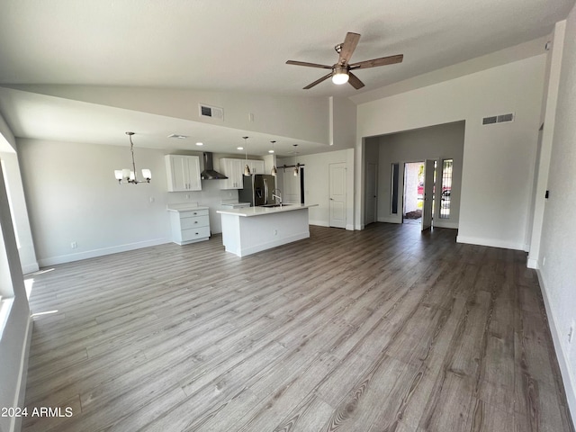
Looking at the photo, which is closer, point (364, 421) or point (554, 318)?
point (364, 421)

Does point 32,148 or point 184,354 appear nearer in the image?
point 184,354

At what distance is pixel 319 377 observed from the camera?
1.78 m

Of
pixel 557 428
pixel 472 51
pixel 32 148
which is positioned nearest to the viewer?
pixel 557 428

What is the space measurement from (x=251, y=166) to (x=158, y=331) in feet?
19.2

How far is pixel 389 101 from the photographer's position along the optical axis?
603 centimetres

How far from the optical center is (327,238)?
629 centimetres

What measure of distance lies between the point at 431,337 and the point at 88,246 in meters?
6.52

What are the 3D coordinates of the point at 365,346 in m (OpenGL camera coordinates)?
(0.70, -1.17, -2.09)

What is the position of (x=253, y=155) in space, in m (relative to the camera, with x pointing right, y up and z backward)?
(-1.17, 2.05, -7.87)

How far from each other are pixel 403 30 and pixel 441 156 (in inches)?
212

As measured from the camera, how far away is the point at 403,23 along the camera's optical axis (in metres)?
2.65

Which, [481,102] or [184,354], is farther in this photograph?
[481,102]

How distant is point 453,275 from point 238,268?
11.3 ft

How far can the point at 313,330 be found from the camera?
7.70ft

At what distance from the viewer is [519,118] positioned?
4.45 m

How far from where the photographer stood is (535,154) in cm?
434

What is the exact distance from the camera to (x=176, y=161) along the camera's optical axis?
6059 millimetres

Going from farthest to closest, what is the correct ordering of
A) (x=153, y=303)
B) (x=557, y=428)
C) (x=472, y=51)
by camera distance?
(x=472, y=51) > (x=153, y=303) > (x=557, y=428)

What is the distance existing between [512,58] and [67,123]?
757 centimetres

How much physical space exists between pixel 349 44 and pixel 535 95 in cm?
449

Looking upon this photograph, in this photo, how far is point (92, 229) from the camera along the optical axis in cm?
520

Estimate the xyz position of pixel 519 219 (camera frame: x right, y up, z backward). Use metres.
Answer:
(4.62, -0.06, -4.64)
